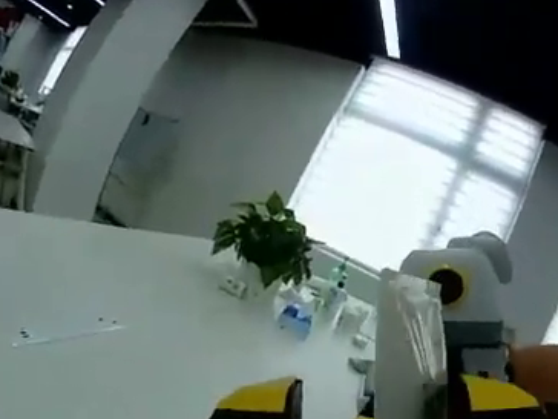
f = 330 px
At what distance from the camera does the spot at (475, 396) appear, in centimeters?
around 7.2 cm
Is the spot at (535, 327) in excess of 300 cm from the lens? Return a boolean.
false
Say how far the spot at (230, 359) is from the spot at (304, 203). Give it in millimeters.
around 2105 mm
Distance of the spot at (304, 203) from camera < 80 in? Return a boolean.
false
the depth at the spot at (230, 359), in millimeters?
around 676 mm
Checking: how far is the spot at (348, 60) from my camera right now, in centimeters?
around 278.2 cm
